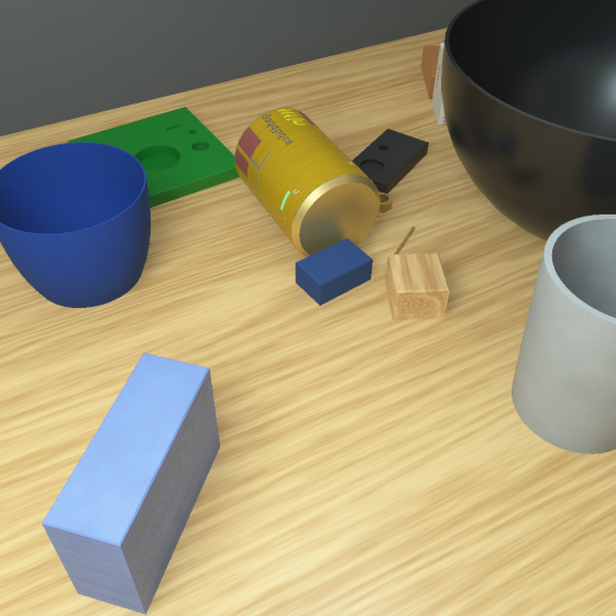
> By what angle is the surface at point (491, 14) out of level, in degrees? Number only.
88
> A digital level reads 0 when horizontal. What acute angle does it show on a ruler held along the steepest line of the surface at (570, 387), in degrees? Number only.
86
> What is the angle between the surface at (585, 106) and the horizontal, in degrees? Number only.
55
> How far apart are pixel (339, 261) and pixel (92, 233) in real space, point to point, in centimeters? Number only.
17
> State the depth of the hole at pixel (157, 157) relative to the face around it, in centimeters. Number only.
1
